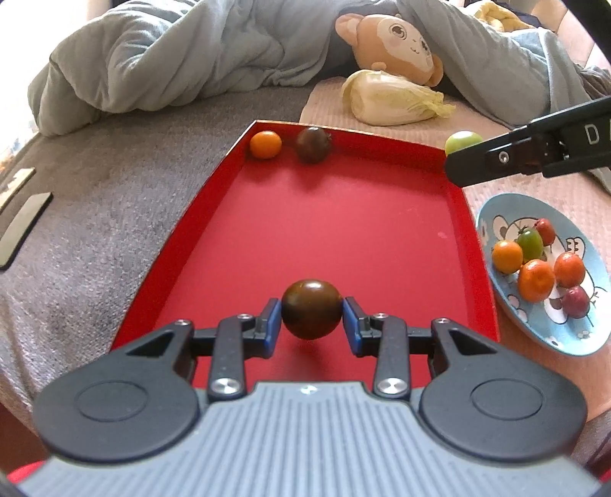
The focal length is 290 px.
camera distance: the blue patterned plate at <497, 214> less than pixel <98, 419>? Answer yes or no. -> No.
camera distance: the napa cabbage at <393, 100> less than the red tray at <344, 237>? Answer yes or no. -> No.
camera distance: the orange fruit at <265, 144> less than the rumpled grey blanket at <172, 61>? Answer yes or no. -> Yes.
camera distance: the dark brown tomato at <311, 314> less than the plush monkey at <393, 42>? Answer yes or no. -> Yes.
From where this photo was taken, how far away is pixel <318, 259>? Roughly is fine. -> 23 cm.
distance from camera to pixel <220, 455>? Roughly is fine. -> 4 cm.
